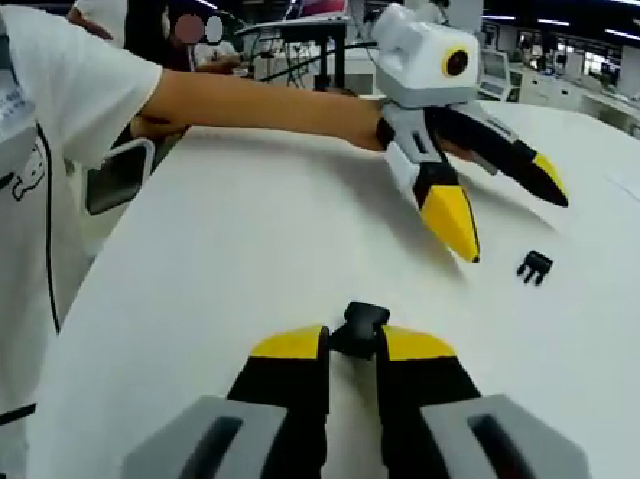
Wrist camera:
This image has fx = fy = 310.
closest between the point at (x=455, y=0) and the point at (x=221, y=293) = point at (x=221, y=293)
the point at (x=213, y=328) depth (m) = 0.153
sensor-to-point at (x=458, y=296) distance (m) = 0.173
